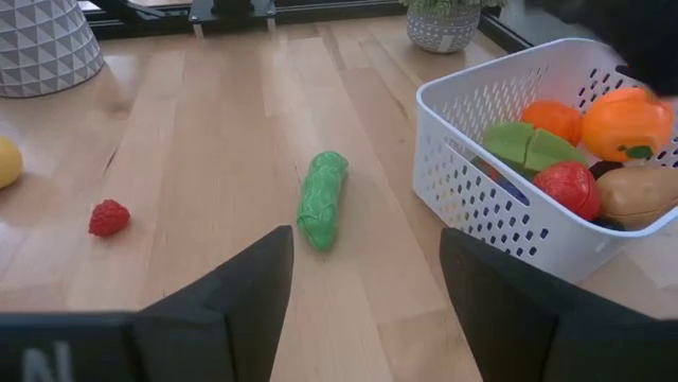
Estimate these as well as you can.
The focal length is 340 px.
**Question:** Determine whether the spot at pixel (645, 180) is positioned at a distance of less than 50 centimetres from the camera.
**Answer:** yes

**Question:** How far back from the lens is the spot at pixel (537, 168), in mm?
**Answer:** 256 millimetres

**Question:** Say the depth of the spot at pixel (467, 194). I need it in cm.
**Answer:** 21.8 centimetres

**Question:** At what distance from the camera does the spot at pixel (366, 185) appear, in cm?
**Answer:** 29.4 centimetres

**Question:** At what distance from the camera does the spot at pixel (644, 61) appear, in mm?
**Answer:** 190 millimetres

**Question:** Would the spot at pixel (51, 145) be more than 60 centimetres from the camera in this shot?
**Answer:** no

